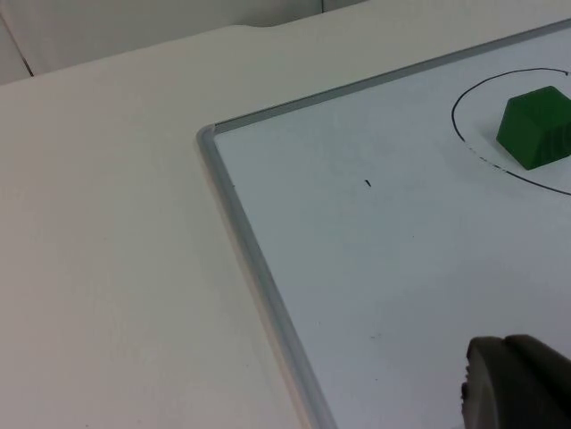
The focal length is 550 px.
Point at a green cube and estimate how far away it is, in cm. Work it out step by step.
Location: (533, 133)
Opposite edges: (525, 93), (547, 162)
Apparent size = √((547 - 525)² + (162 - 93)²) = 72 px
Physical size ≈ 6.7 cm
Depth = focal length · physical size / apparent size = 550 · 6.7 / 72 = 51.2 cm
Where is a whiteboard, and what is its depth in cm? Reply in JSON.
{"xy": [401, 240], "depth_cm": 47.6}
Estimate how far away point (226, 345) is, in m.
0.425
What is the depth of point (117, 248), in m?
0.498
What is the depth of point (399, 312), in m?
0.430
